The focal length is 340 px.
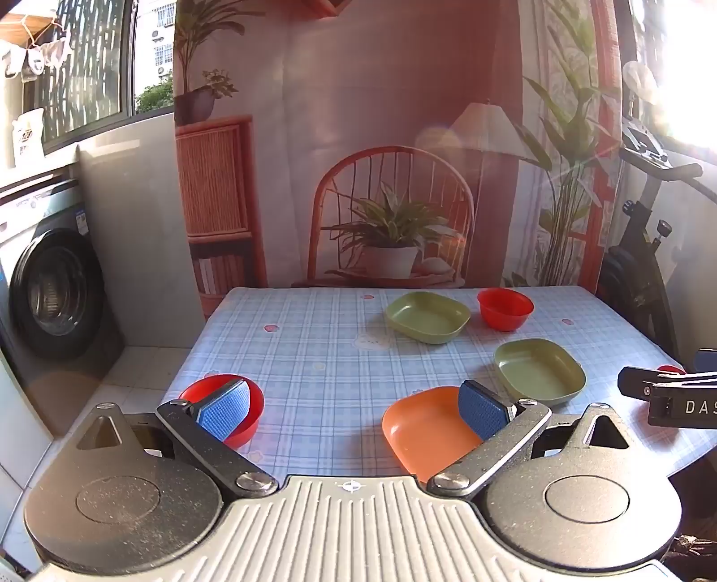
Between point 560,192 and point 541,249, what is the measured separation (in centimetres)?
16.3

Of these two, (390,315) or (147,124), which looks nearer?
(390,315)

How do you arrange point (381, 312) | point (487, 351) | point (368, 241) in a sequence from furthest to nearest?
point (368, 241), point (381, 312), point (487, 351)

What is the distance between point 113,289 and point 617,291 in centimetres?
188.3

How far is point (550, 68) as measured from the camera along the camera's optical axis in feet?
1.83

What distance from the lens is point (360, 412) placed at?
40.9 centimetres

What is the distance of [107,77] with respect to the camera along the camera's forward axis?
0.83 m

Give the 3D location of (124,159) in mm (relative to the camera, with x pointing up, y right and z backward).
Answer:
(510, -821, -923)

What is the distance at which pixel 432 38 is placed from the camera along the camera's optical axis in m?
0.54

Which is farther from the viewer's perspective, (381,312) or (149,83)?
(149,83)

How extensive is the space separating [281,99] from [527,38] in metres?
0.60

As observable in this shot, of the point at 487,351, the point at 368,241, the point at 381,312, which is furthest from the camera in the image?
the point at 368,241

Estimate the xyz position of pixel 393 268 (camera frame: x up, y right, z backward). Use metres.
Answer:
(0.077, 0.099, -0.804)

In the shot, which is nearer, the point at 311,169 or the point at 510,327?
the point at 510,327

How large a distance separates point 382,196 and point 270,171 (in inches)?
9.98

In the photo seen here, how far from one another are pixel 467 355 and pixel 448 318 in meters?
0.11

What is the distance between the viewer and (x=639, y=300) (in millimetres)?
722

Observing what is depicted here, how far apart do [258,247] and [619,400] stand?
792 millimetres

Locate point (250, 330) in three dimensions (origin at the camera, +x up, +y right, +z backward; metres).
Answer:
(-0.053, -0.180, -0.574)

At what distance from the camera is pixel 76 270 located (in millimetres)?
918

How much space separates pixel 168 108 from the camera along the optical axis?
2.798 ft

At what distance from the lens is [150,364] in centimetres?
119.2

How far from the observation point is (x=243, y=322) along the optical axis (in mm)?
599
